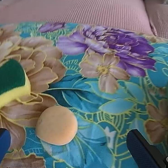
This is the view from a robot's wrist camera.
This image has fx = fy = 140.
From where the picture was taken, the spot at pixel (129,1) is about 49.8 centimeters away.
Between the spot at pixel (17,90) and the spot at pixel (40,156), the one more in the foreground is the spot at pixel (40,156).
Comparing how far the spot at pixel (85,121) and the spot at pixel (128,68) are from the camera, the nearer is the spot at pixel (85,121).
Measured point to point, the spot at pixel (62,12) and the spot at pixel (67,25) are 10.9 centimeters apart.
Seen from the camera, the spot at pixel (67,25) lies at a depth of 34.8 centimeters.
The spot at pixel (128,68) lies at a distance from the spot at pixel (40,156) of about 19.0 centimeters.
